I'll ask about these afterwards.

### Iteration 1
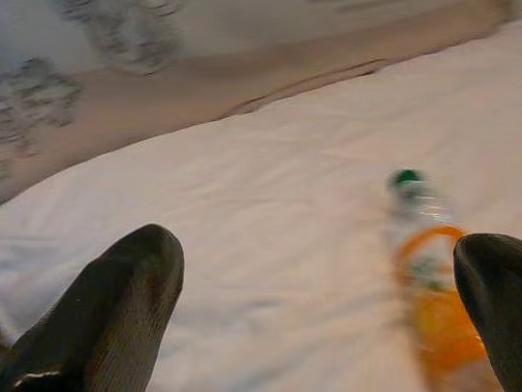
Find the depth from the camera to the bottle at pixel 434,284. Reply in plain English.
Looks like 28.2cm.

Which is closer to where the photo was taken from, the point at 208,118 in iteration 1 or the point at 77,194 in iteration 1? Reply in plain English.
Should be the point at 77,194 in iteration 1.

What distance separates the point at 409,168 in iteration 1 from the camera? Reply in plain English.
Roughly 48.2cm from the viewpoint.


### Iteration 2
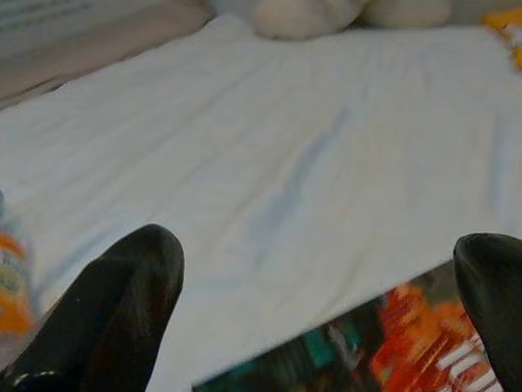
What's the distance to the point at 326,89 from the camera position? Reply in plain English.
About 67.6cm from the camera.

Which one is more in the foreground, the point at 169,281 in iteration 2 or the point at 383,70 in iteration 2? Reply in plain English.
The point at 169,281 in iteration 2.

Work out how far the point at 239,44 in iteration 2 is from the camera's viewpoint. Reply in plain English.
I'd say 95.1cm.

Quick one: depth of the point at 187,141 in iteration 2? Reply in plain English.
It's 53.8cm away.

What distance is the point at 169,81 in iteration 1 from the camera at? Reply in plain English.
Estimated at 54.3cm.

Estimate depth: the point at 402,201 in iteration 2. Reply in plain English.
Somewhere near 38.3cm.

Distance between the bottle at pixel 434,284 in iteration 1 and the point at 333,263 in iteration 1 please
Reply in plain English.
Around 9.1cm.

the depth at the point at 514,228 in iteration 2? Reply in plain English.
The depth is 33.4cm.

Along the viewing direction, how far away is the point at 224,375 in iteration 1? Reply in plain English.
The depth is 27.9cm.

